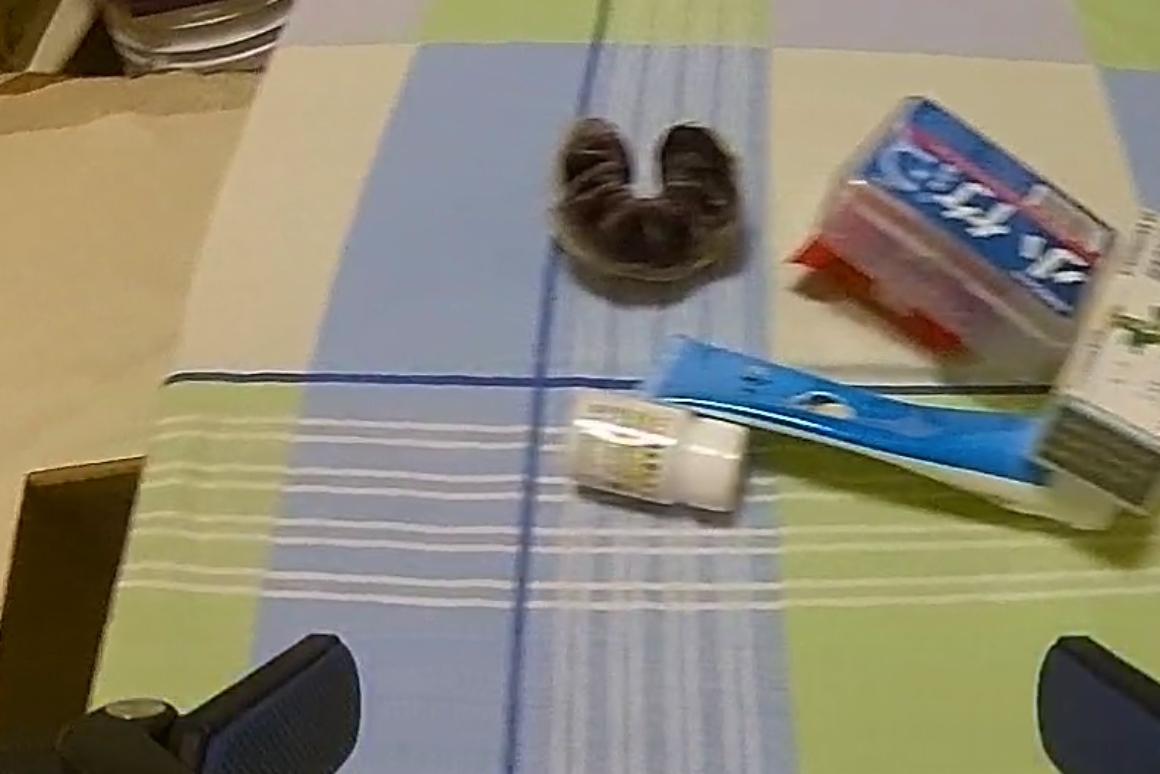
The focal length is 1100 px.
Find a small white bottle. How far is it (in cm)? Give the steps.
Pixel: (662, 453)
Opposite edges: (570, 437), (744, 472)
Span in the image = sqrt((744 - 570)**2 + (472 - 437)**2) = 177 px
True span ~ 4.8 cm
Distance = focal length * true span / span in the image = 1100 * 4.8 / 177 = 29.8 cm
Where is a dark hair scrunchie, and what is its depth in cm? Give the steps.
Pixel: (643, 204)
Opposite edges: (555, 201), (741, 208)
Span in the image = sqrt((741 - 555)**2 + (208 - 201)**2) = 186 px
True span ~ 5.8 cm
Distance = focal length * true span / span in the image = 1100 * 5.8 / 186 = 34.3 cm
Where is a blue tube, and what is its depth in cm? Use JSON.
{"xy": [860, 428], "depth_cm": 30.3}
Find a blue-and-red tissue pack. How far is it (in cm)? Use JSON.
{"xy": [970, 226], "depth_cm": 30.7}
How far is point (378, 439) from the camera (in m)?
0.319
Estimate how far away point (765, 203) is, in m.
0.383
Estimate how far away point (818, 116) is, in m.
0.413
